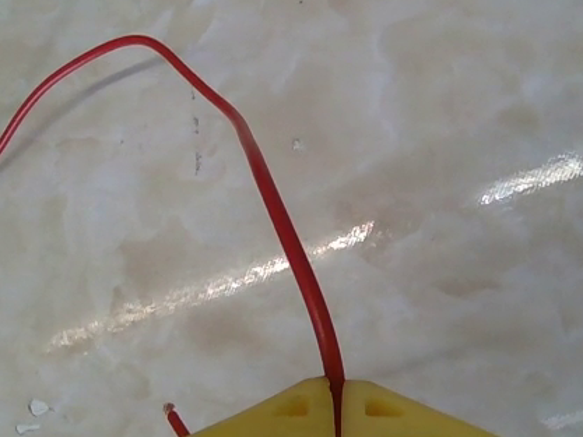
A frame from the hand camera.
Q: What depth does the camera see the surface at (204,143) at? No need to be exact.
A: 22 centimetres
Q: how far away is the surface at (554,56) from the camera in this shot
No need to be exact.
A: 19 centimetres
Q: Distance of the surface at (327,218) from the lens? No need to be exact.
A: 21 centimetres
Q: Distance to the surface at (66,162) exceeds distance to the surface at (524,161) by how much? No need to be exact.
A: 4 centimetres
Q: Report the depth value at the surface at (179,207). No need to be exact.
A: 22 centimetres
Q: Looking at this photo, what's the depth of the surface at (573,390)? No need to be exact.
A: 19 centimetres
